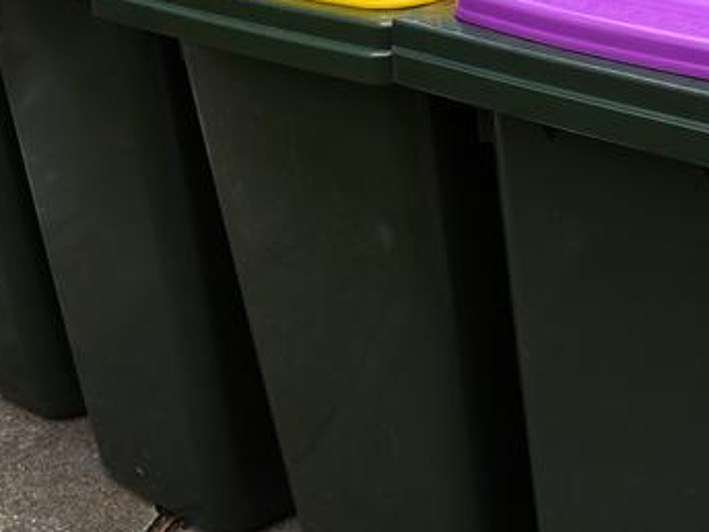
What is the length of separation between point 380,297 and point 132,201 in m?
0.69

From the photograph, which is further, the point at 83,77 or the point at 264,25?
the point at 83,77

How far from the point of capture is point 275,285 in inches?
106

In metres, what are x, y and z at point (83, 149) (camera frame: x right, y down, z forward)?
(-0.53, -0.23, 3.02)

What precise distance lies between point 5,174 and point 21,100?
35 cm

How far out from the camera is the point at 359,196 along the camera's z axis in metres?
2.41

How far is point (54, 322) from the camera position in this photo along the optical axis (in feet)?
12.0

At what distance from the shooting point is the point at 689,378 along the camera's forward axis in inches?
81.8

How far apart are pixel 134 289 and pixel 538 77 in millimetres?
1323

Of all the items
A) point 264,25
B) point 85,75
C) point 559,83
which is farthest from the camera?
point 85,75

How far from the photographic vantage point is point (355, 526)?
283cm

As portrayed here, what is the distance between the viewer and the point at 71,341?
134 inches

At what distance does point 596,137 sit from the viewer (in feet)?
6.36

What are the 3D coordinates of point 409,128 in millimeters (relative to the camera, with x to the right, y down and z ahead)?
(82, -205, 2282)

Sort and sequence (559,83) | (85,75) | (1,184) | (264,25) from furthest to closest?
(1,184)
(85,75)
(264,25)
(559,83)

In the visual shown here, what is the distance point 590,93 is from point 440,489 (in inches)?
36.4

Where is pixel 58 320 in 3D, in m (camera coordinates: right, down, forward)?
(-0.69, 0.13, 3.64)

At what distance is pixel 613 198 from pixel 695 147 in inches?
8.6

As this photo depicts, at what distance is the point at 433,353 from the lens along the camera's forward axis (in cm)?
249

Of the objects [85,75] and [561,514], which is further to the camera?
[85,75]

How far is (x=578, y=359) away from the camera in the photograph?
2.22m

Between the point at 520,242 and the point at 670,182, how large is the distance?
311mm

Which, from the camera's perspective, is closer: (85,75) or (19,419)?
(85,75)
